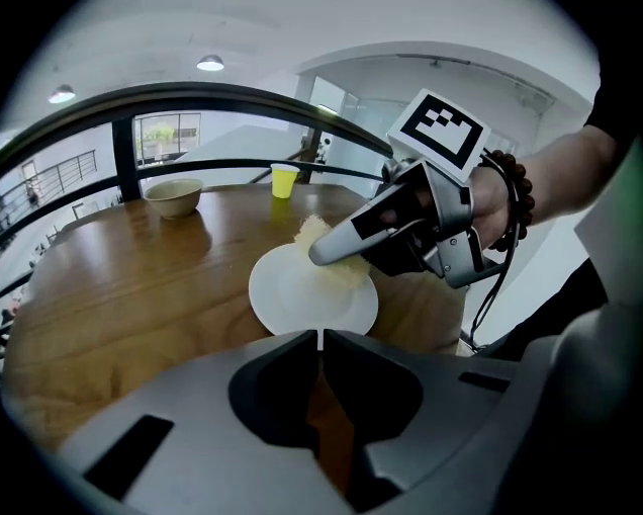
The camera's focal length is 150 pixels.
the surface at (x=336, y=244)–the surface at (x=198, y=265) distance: 17.1 centimetres
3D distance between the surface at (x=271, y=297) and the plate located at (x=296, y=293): 2.9 centimetres
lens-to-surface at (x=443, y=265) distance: 11.1 centimetres
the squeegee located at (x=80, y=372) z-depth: not in this picture
